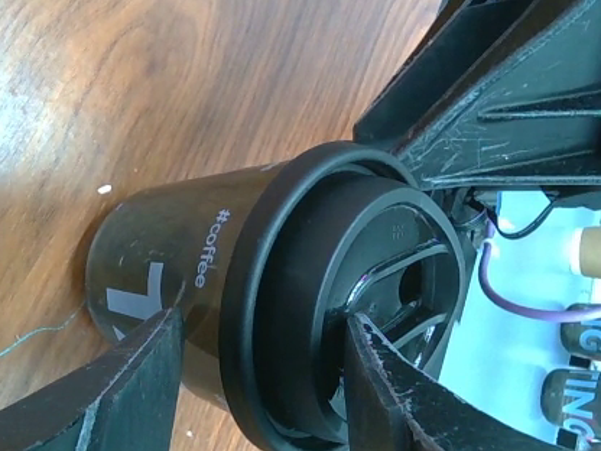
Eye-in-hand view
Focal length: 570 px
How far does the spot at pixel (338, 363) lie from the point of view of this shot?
Its depth is about 139 millimetres.
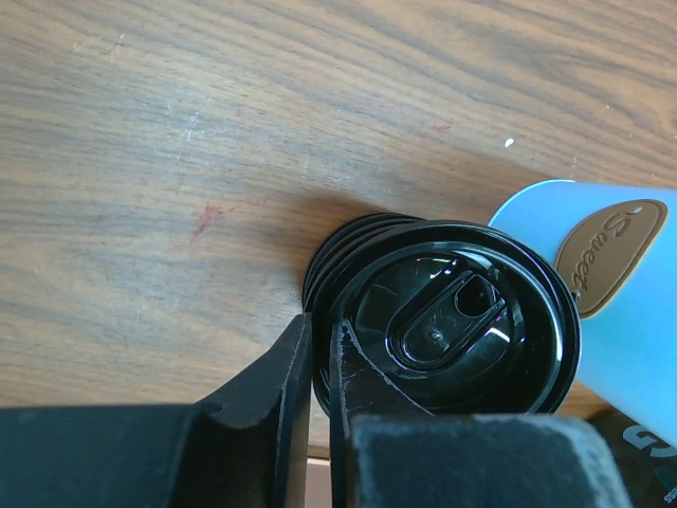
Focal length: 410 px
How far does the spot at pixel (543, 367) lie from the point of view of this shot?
Its depth is about 142 millimetres.
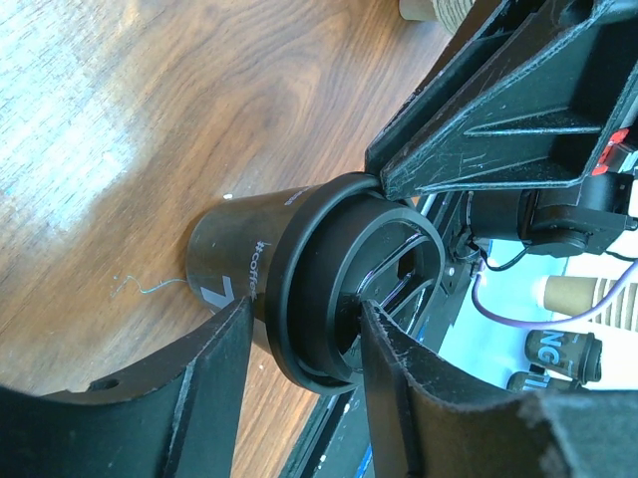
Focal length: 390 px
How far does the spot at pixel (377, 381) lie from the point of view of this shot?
Its depth is about 96 millimetres.
